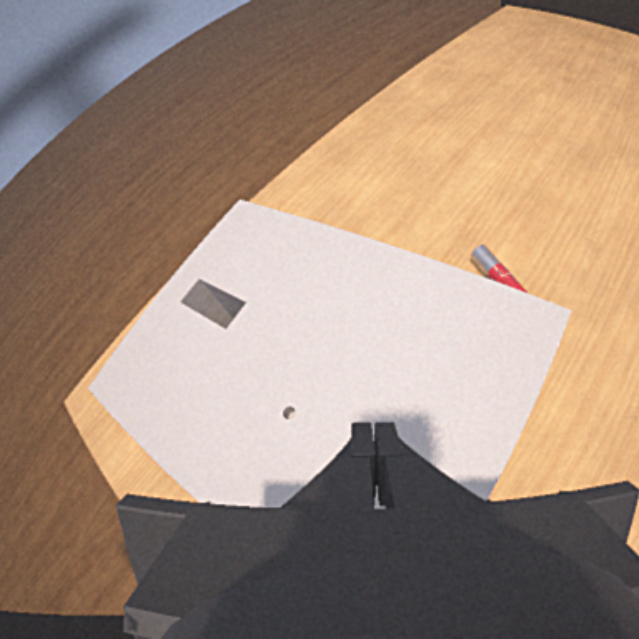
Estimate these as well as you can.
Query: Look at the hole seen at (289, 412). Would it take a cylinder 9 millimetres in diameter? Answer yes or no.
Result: No
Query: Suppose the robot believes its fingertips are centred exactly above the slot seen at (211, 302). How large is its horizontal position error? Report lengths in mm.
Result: 138
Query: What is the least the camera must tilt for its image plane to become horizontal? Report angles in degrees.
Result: 36
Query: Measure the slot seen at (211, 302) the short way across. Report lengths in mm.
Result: 19
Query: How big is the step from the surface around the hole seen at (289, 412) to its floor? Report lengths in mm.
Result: 7
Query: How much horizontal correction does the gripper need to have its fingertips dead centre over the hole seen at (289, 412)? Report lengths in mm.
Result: 53
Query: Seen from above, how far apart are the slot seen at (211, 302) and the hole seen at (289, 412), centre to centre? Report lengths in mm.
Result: 87
